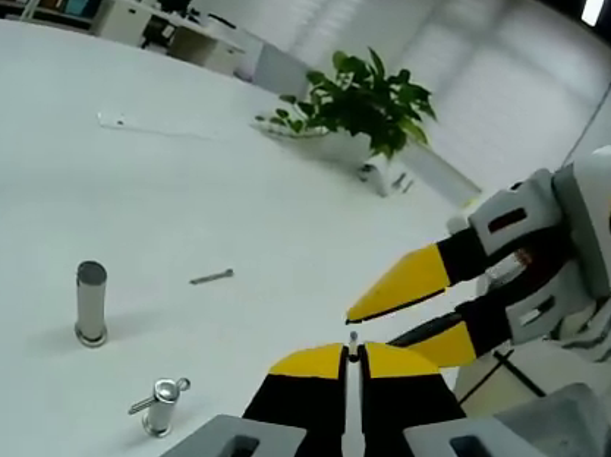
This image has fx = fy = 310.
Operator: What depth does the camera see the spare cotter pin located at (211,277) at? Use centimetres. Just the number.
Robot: 29.5
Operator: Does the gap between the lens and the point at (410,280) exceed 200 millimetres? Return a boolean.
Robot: false
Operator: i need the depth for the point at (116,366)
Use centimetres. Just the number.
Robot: 17.0
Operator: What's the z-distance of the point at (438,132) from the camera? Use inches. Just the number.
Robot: 90.2
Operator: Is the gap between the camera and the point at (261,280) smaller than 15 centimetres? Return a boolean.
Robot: false
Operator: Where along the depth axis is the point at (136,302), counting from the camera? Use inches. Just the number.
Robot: 8.8
